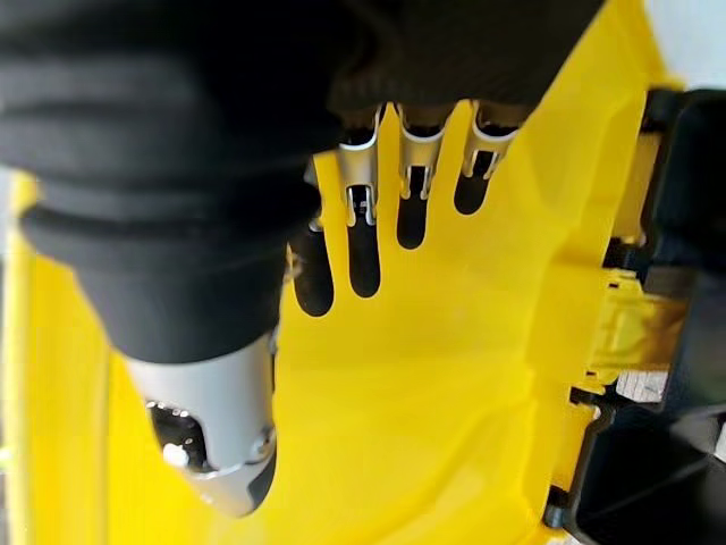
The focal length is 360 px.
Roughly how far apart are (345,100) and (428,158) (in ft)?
0.260

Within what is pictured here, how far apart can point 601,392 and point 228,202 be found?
304mm

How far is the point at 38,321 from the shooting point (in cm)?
12.2

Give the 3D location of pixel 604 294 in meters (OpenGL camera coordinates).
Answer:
(0.178, -0.003, -0.247)

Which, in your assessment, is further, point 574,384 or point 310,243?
point 574,384

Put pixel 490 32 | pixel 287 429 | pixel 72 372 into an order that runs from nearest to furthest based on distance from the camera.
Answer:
pixel 490 32 → pixel 72 372 → pixel 287 429

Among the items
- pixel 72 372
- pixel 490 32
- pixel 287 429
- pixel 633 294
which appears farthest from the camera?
pixel 633 294

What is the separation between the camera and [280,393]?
0.562 feet

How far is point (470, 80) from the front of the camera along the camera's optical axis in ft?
0.238

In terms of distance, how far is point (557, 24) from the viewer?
63 millimetres

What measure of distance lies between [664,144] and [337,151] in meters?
0.254

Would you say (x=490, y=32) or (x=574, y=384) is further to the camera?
(x=574, y=384)

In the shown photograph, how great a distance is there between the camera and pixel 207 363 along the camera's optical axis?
0.067 meters

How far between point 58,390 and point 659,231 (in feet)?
1.134

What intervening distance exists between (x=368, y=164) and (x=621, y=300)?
22.1cm

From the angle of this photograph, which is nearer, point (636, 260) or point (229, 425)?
point (229, 425)

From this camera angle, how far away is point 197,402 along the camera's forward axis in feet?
0.235

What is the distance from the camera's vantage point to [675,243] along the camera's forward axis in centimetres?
24.1

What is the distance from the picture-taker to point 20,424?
0.402ft

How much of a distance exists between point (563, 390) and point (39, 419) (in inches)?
12.16

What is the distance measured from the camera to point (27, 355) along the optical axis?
0.402 ft

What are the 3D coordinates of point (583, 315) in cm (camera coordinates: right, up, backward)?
(16.8, -1.8, -25.3)

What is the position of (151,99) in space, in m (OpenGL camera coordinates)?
(-0.024, 0.023, -0.044)
